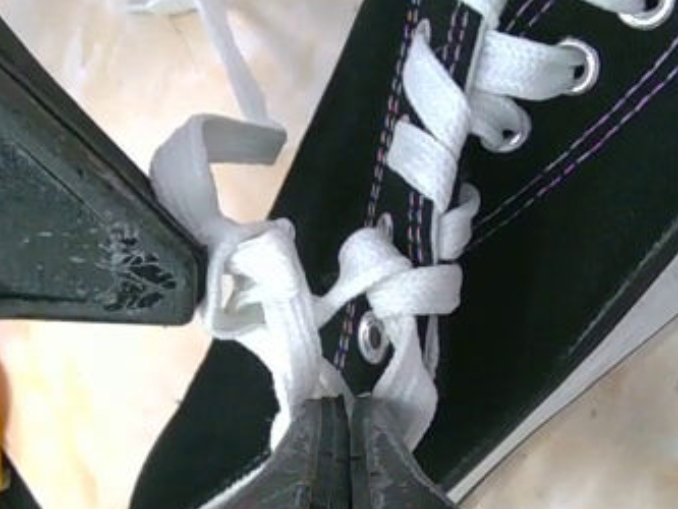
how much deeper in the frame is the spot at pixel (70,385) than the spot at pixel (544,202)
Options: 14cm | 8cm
14cm
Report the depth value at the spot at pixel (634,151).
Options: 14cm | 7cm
14cm
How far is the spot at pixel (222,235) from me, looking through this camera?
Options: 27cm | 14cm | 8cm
14cm
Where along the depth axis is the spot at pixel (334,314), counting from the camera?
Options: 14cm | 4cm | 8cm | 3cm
14cm
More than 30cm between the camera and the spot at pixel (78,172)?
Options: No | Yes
No
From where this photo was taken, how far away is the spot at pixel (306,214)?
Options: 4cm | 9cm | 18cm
18cm
